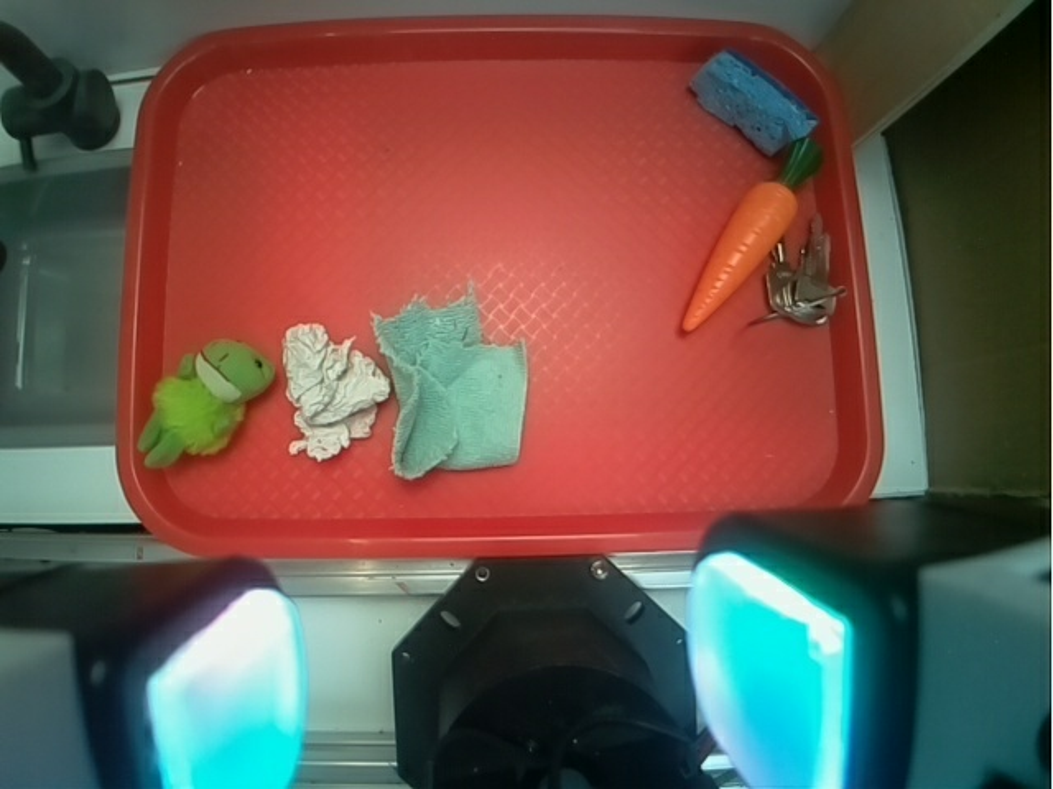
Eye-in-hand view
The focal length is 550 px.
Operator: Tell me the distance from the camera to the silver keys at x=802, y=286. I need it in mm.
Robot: About 298 mm.
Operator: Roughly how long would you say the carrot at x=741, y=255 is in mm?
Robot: About 124 mm.
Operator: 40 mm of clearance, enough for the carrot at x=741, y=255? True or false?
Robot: True.
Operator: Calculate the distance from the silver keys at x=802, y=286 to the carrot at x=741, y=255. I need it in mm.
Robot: About 44 mm.
